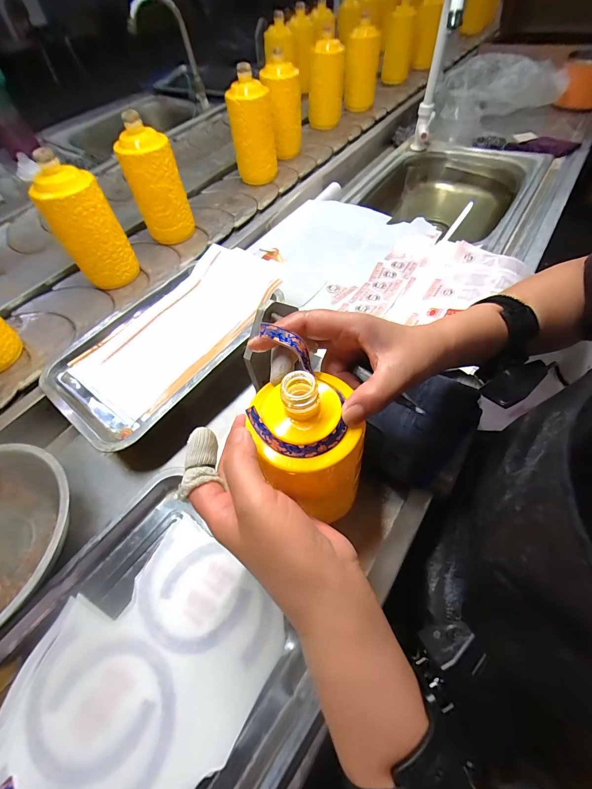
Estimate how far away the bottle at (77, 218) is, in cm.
51.4
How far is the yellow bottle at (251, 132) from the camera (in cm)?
68.1
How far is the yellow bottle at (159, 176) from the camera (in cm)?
56.9
